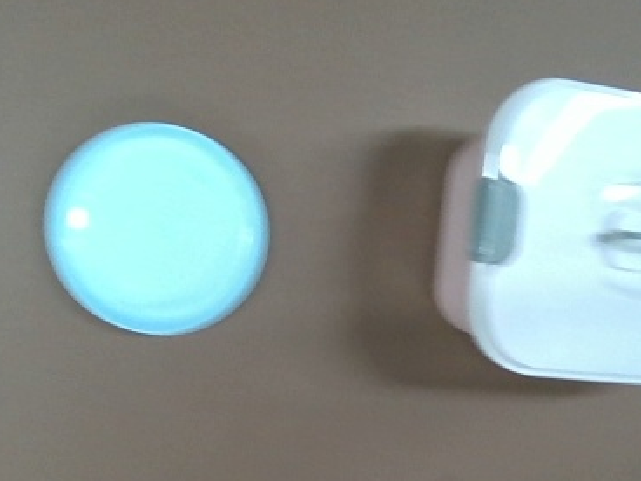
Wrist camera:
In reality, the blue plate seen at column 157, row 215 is 19 centimetres wide.
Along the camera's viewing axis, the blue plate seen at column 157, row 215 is 61 centimetres out.
